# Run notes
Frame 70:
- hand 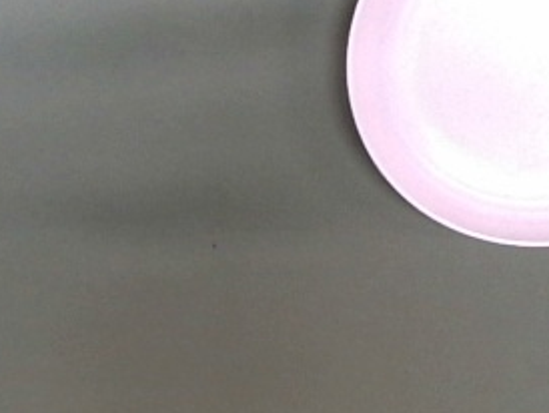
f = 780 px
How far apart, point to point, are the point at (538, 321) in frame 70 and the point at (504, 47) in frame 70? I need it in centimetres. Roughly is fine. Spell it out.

Sixteen centimetres.

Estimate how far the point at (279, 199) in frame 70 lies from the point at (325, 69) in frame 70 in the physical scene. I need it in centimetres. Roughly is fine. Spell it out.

Eight centimetres.

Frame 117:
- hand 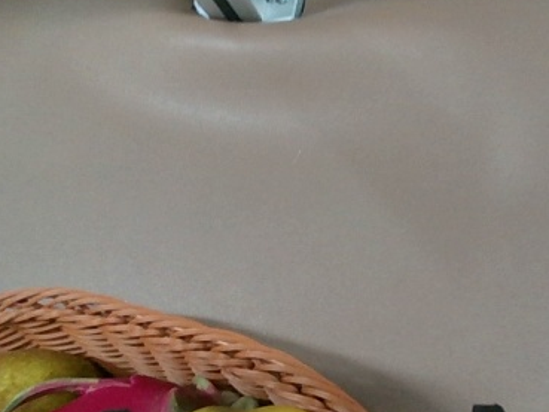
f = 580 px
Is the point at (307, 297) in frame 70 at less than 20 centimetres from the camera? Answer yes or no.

No.

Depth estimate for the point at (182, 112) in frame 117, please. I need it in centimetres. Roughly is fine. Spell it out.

Forty centimetres.

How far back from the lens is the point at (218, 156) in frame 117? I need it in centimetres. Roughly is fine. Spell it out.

Thirty-eight centimetres.

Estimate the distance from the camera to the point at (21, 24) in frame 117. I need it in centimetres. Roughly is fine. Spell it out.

Forty-nine centimetres.

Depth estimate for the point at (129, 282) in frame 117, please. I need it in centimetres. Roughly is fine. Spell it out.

Thirty-seven centimetres.

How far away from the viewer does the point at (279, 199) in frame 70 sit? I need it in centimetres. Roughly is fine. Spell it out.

Forty-seven centimetres.

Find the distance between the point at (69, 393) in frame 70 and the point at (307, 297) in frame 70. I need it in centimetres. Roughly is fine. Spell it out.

Nineteen centimetres.

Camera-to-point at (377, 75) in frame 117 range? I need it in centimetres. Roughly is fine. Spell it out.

Thirty-five centimetres.

